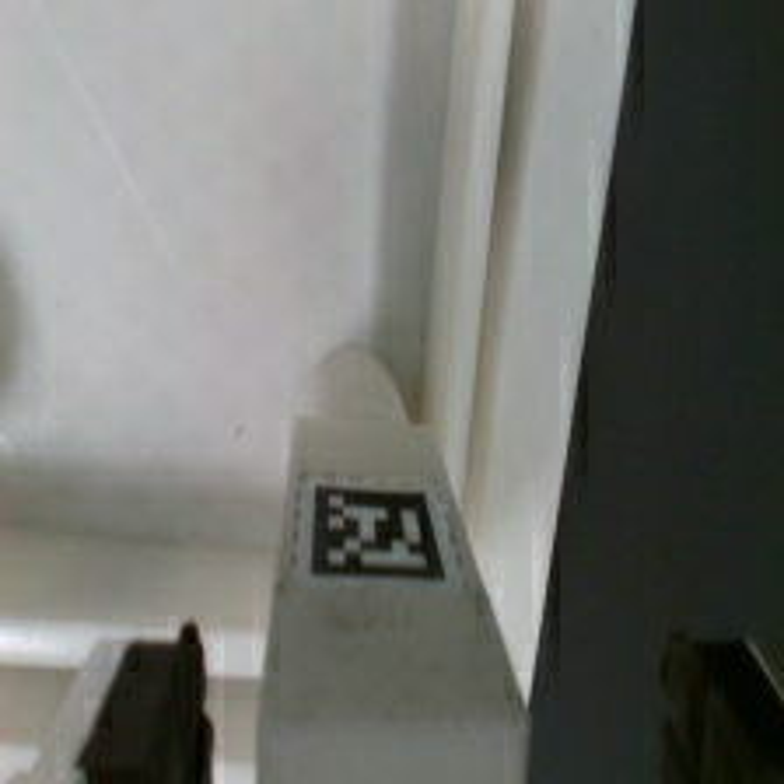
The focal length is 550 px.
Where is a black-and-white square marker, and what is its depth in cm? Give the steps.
Location: (355, 533)
Opposite edges: (313, 532), (432, 532)
Apparent span = 432 - 313 = 119 px
True span ≈ 2.0 cm
Depth = focal length * true span / apparent span = 550 * 2.0 / 119 = 9.2 cm
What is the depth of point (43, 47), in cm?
13.0
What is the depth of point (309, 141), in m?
0.144
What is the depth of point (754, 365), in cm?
18.2
